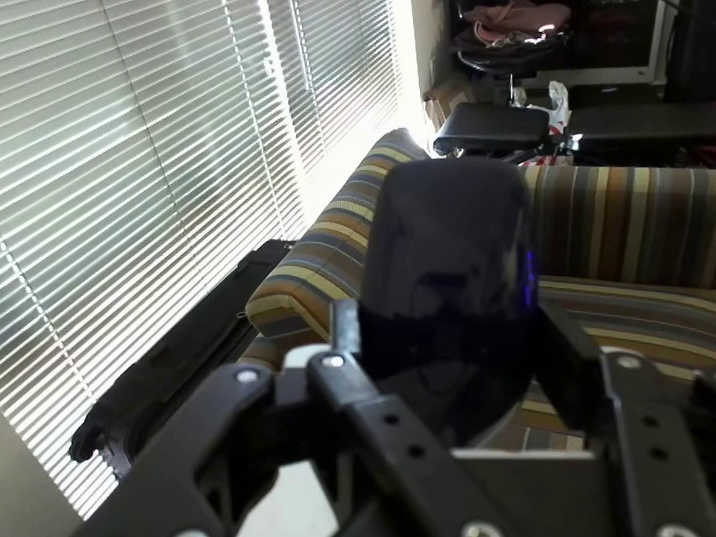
Question: Please tell me the depth of the spot at pixel 295,399 as seen from the camera. [centimetres]
Answer: Approximately 11.7 centimetres

Question: What's the length of the vector from the spot at pixel 694,481 to the dark bowl at 449,247? [centimetres]
Answer: Approximately 7.8 centimetres

Question: Is the separation between the spot at pixel 224,107 and the camera under 60 centimetres?
Answer: Nope

Question: Please estimate how far the spot at pixel 224,107 lies from the spot at pixel 471,250. [centimetres]
Answer: Approximately 128.5 centimetres

Question: So how far away from us is the dark bowl at 449,247 in this picture? [centimetres]
Answer: Approximately 14.5 centimetres

Question: For this image, is the spot at pixel 495,294 less than 6.3 centimetres away from the camera?
Answer: Nope

Question: Tell me the distance from the viewpoint to the spot at pixel 694,481. [centimetres]
Answer: Approximately 8.2 centimetres

Question: I'm trying to figure out if the spot at pixel 374,86 or the spot at pixel 471,250 is closer to the camera. Which?
Answer: The spot at pixel 471,250

